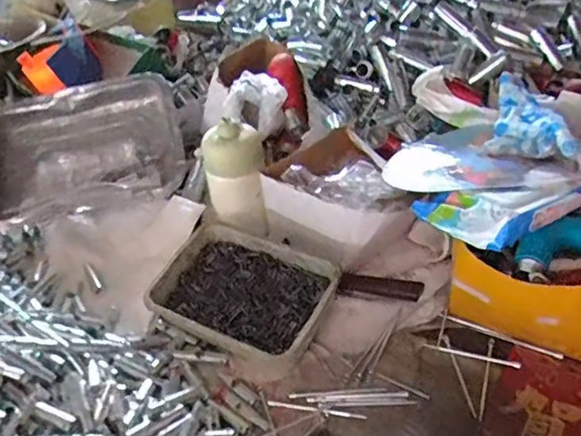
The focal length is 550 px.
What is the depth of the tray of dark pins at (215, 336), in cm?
55.8
